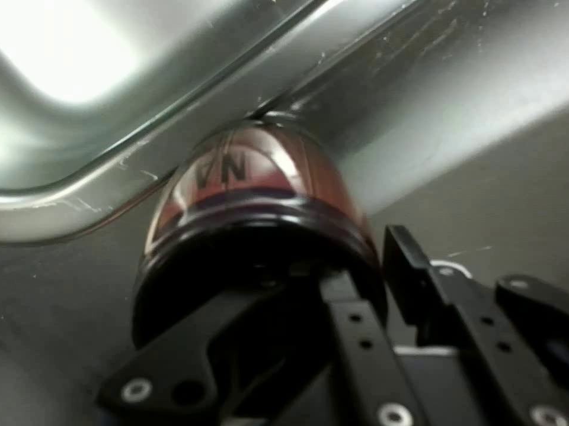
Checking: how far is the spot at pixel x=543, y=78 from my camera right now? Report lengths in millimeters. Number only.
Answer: 303
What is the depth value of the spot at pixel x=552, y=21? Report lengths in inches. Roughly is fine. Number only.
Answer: 11
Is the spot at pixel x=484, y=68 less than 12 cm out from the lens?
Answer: no
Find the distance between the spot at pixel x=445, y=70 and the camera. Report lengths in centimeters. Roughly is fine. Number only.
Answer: 30
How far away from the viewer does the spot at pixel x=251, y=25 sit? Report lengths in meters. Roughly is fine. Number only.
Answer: 0.33
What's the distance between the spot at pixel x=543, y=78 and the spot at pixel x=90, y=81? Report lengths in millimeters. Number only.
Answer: 327
